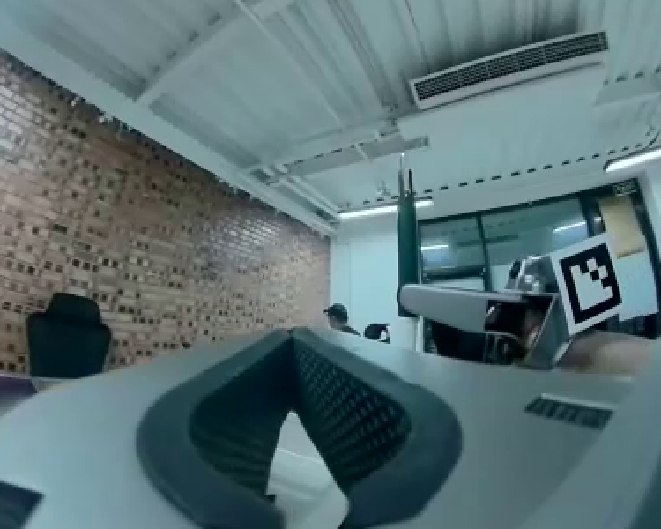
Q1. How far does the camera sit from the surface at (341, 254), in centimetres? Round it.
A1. Approximately 546 cm.

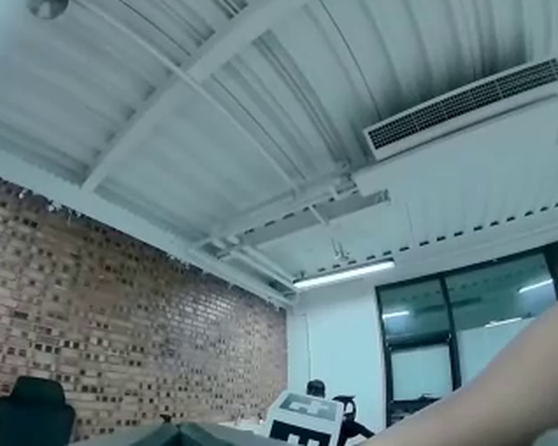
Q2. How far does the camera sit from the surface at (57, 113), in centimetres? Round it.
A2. Approximately 169 cm.

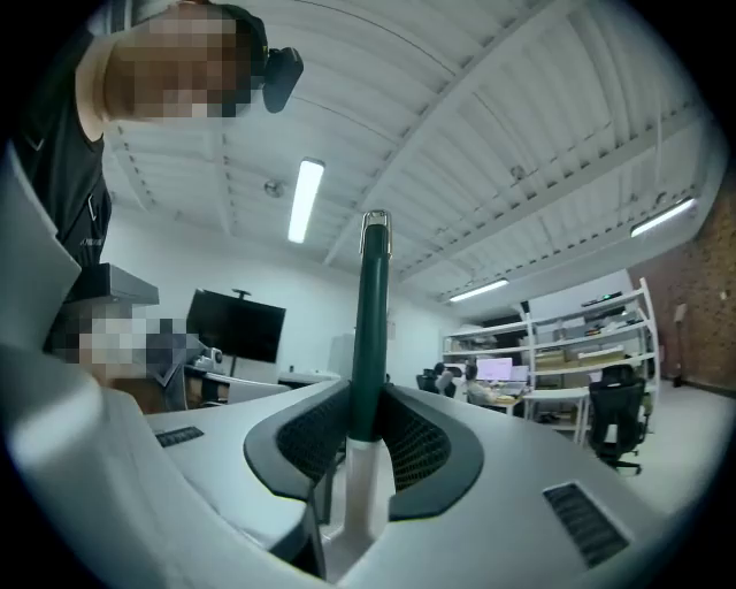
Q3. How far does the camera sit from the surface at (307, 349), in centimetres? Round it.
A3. Approximately 425 cm.

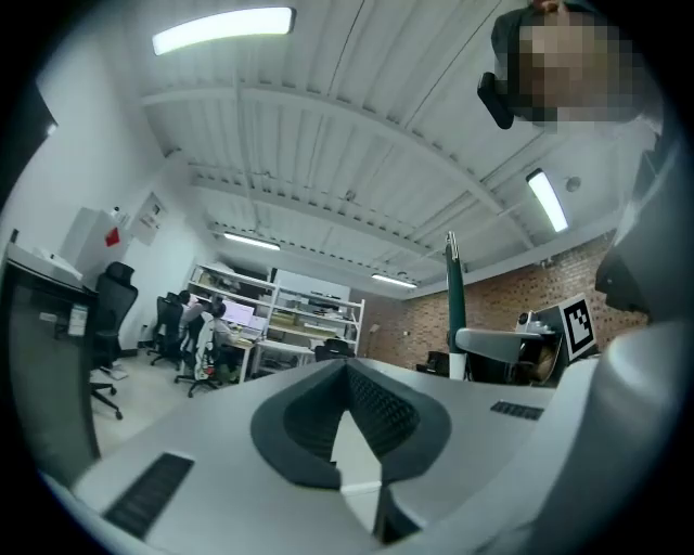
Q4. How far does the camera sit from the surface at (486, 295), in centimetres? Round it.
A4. Approximately 407 cm.

